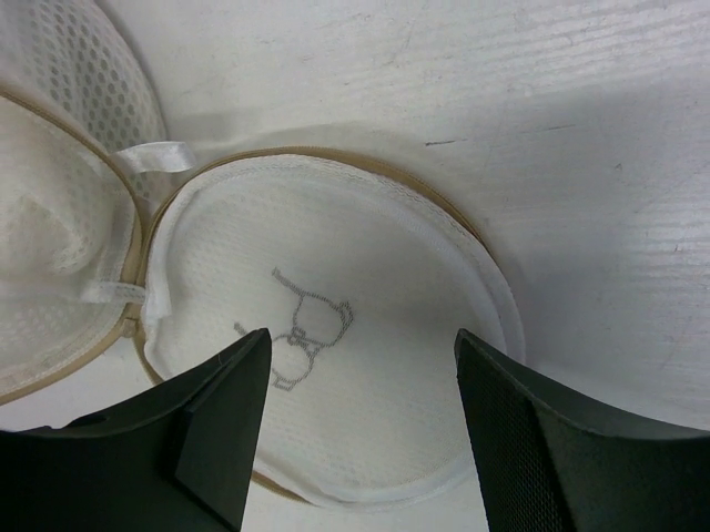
(1) how far is pixel (190, 108) from pixel (195, 336) in real life
(in millimetres)
Solution: Around 99 mm
(2) Quick one: depth of pixel (599, 50), in millimetres?
Solution: Around 114 mm
(3) Kindly provide the distance between pixel (123, 200) and pixel (599, 50). (in millimetres)
Solution: Around 163 mm
(4) what depth is pixel (596, 23) at
(in millimetres)
Solution: Around 112 mm
(5) Work out how far pixel (250, 180) is from the camera's viewpoint. (in millimetres)
Solution: Around 165 mm
(6) Is pixel (344, 115) nearer the camera than pixel (190, 108), or is it the reverse?
Solution: Pixel (344, 115)
(7) Order pixel (123, 200) and pixel (195, 336) by distance to the camera: which is closest?
Solution: Pixel (123, 200)
